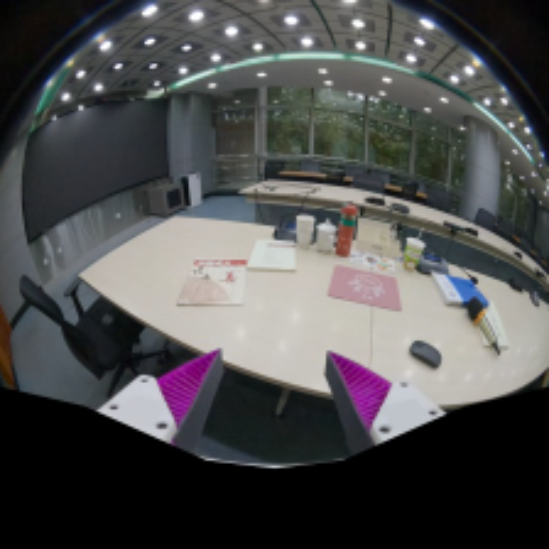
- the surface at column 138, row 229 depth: 354cm
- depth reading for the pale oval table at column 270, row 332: 55cm
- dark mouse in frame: Yes
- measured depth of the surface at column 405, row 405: 7cm
